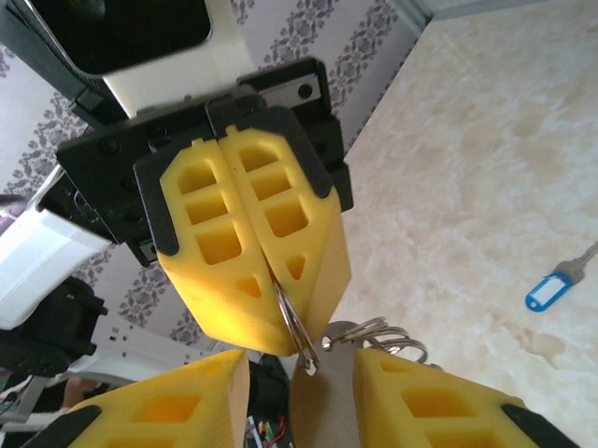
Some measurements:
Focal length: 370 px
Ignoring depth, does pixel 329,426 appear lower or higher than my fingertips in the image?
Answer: lower
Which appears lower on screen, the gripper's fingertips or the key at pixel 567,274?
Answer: the gripper's fingertips
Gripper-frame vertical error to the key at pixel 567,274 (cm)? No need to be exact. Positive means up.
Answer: -13
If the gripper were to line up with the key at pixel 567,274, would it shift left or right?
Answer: right
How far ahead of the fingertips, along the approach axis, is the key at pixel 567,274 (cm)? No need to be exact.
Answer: 24
